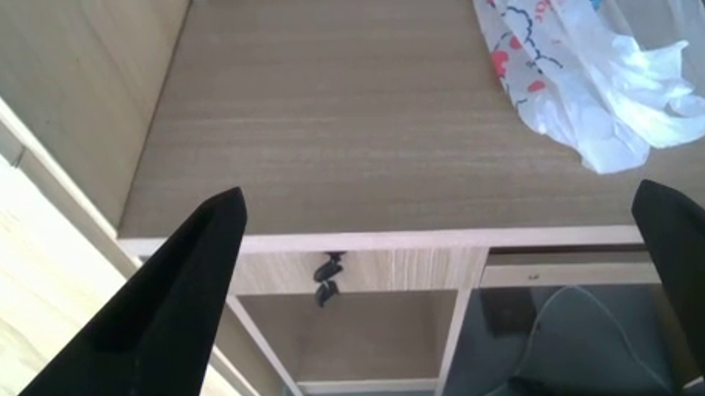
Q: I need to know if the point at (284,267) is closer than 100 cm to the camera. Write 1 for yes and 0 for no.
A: 1
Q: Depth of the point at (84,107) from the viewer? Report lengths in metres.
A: 0.392 m, roughly.
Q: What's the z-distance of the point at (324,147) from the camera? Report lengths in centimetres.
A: 46.9 cm or so.
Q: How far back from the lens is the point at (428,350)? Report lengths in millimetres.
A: Roughly 942 mm.
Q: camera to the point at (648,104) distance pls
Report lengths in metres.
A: Maybe 0.353 m.
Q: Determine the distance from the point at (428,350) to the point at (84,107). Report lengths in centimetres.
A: My estimate is 73.8 cm.
